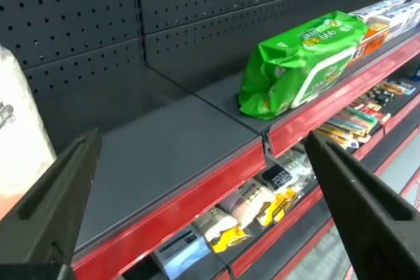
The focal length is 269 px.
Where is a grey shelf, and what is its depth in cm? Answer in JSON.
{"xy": [153, 155], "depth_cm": 34.9}
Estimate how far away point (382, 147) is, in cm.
141.3
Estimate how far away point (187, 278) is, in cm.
63.6
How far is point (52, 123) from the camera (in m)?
0.409
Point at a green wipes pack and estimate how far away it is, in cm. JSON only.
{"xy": [304, 56], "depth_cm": 32.2}
